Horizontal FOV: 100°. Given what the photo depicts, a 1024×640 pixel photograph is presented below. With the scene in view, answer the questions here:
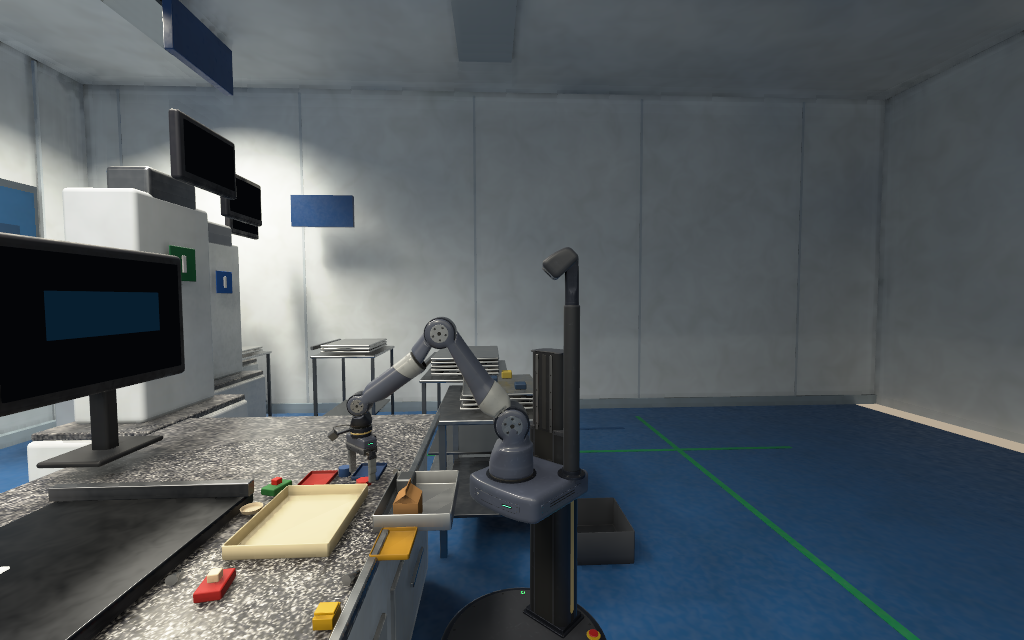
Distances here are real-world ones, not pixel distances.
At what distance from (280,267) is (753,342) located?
6.15 m

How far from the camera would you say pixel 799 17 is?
3.96 m

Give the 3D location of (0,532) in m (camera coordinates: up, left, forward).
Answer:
(-0.510, 1.228, 1.036)

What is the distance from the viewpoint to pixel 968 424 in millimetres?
4670

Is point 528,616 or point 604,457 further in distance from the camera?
point 604,457

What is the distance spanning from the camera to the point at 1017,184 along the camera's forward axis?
4.22 meters

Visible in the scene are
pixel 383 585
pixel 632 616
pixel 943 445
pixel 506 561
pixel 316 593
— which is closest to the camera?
pixel 316 593

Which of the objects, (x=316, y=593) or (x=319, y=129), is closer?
(x=316, y=593)

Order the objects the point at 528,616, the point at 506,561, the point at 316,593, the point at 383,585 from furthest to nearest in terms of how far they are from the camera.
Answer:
the point at 506,561
the point at 528,616
the point at 383,585
the point at 316,593

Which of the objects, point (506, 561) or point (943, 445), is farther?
point (943, 445)

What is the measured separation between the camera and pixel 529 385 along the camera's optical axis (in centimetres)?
271.4

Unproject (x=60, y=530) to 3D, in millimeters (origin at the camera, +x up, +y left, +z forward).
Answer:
(-509, 1092, 1044)

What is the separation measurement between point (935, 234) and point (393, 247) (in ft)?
21.04

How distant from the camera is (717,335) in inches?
223.43

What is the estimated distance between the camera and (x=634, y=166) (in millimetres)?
5511

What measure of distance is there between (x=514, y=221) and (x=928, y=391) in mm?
5331

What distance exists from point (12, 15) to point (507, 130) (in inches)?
185.81

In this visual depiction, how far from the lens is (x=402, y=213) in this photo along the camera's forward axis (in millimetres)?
5399

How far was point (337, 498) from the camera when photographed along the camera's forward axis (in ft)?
4.18

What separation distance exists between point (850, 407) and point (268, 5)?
25.635ft

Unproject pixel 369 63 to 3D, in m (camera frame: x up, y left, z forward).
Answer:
(2.802, 1.556, 4.712)

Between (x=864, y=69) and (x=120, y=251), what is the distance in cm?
684.2

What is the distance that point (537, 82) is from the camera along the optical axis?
5.14 meters
